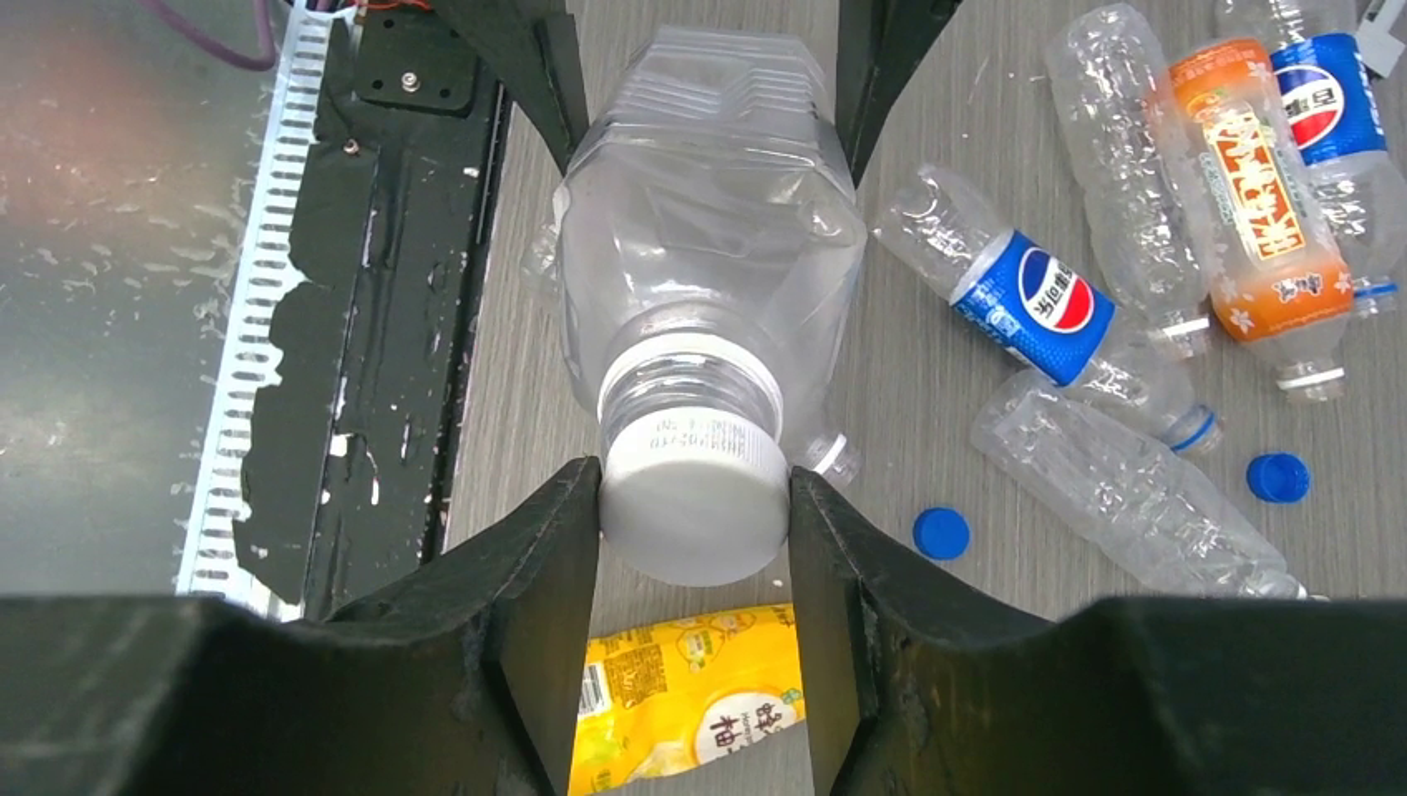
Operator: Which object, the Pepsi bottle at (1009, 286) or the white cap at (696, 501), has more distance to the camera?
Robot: Of the Pepsi bottle at (1009, 286) and the white cap at (696, 501), the more remote from the camera is the Pepsi bottle.
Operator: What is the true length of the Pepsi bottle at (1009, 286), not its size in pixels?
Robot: The length of the Pepsi bottle at (1009, 286) is about 22.5 centimeters.
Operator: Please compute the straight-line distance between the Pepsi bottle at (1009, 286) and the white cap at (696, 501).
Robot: The distance separating the Pepsi bottle at (1009, 286) and the white cap at (696, 501) is roughly 31.3 centimeters.
